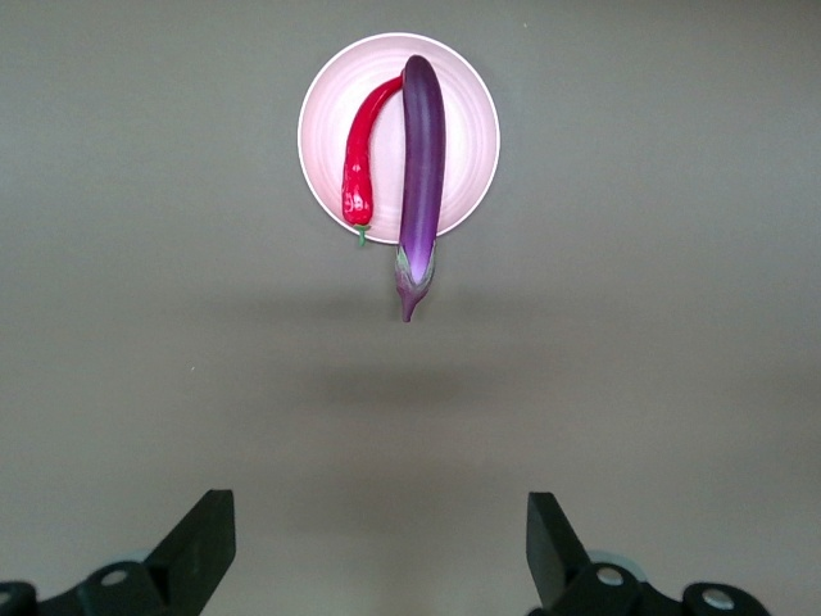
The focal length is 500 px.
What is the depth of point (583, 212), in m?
0.53
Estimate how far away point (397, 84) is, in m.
0.48
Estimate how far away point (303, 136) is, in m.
0.49
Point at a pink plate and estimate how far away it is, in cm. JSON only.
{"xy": [372, 60], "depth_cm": 48.2}
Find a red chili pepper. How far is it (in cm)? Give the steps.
Location: (357, 191)
Opposite edges: (349, 222), (380, 85)
Span in pixels = sqrt((380 - 349)^2 + (222 - 85)^2) = 140 px
Real span ≈ 13.5 cm
Depth = focal length * real span / span in pixels = 500 * 13.5 / 140 = 48.2 cm
